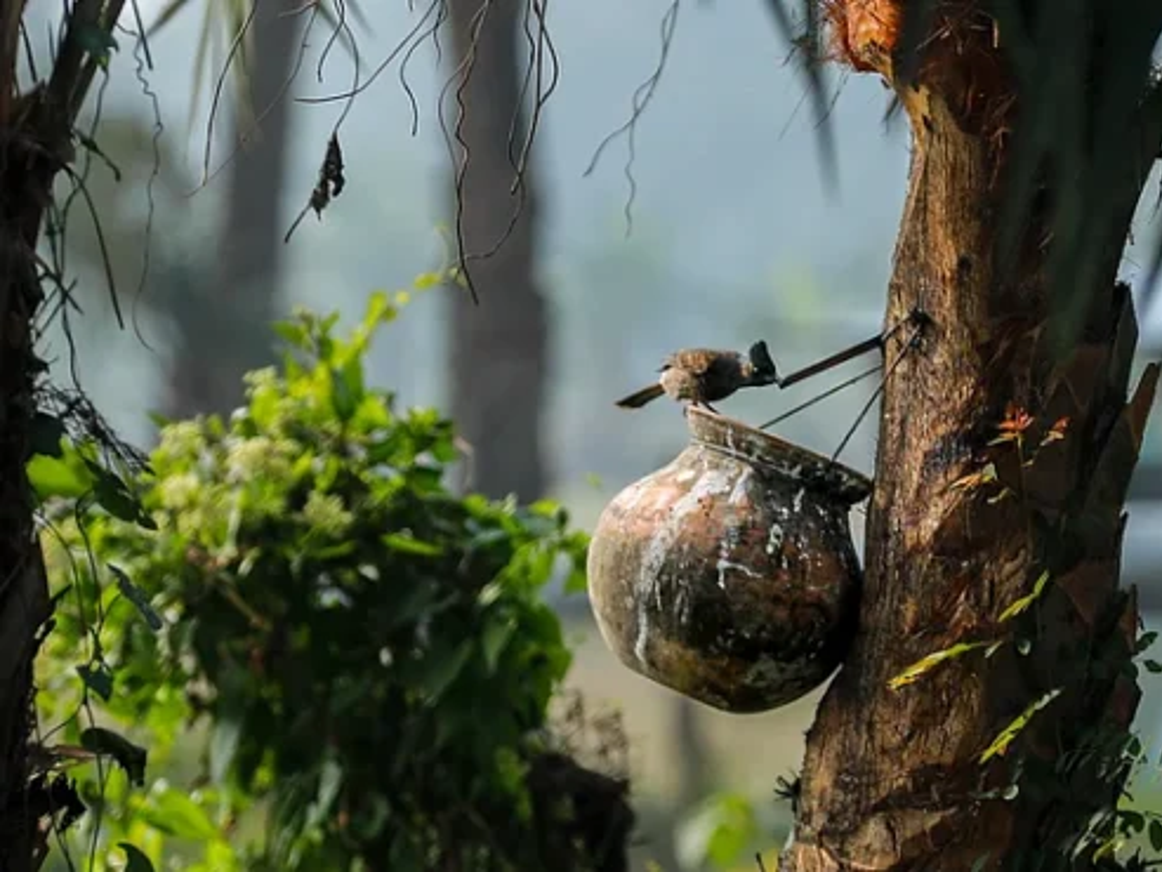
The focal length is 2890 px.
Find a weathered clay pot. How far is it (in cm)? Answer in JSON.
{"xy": [731, 569], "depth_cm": 302.9}
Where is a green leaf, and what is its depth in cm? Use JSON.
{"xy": [932, 663], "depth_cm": 287.7}
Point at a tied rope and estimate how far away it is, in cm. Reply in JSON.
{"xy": [875, 392], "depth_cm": 307.2}
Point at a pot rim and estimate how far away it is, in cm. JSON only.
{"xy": [776, 456], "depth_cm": 309.2}
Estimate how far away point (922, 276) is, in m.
2.96
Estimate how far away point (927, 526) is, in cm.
295.3
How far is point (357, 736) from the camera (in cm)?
395.5
